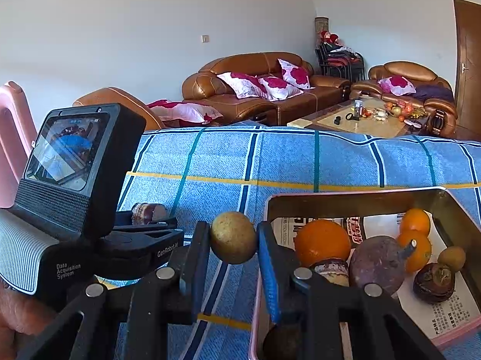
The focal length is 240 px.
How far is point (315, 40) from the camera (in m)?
3.653
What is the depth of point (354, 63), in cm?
310.6
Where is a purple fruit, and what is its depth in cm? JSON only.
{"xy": [378, 260], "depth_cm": 12.8}
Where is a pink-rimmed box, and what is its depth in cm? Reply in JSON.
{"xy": [310, 206], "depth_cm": 21.0}
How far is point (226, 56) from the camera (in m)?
2.654
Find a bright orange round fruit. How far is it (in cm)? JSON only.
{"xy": [323, 239], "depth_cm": 16.5}
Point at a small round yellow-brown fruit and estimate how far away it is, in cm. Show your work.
Pixel: (233, 234)
Edges: (233, 211), (233, 264)
Apparent size = 264 - 211 = 53 px
Actual size ~ 2.6 cm
Distance from the camera = focal length * actual size / apparent size = 240 * 2.6 / 53 = 11.8 cm
